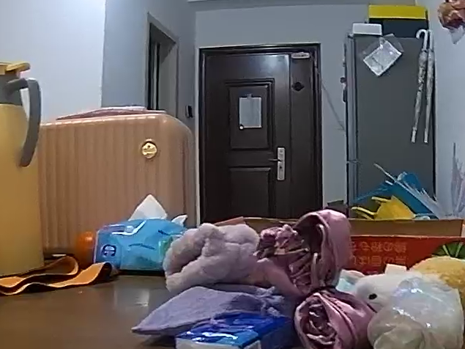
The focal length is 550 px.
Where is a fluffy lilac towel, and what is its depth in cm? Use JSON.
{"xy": [213, 255], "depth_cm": 43.8}
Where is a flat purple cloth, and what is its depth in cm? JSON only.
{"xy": [201, 312], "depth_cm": 41.4}
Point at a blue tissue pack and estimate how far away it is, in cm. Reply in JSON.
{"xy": [235, 346], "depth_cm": 34.0}
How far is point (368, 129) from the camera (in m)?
3.347
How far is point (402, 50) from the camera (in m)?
3.274
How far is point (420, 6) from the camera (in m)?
3.494
